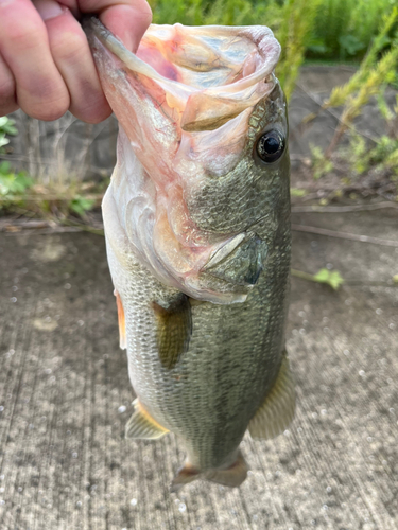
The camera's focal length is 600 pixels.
<question>Give me the depth of the fish tail fin near (212, 475).</question>
<answer>0.43 m</answer>
<question>Please determine how far apart the fish tail fin near (212, 475) and the spot at pixel (364, 367) are.</question>
<answer>0.27 m</answer>
<question>Distance of the spot at pixel (166, 120) from the lens?</question>
<answer>0.28 m</answer>
<question>The spot at pixel (196, 60) is how far from the camera?</question>
<answer>0.29 m</answer>
<question>Using depth, how far is the spot at pixel (166, 120) from the spot at pixel (196, 60)?</question>
<answer>0.04 m</answer>
<question>Depth reading at the spot at pixel (28, 425)?</question>
<answer>0.54 m</answer>
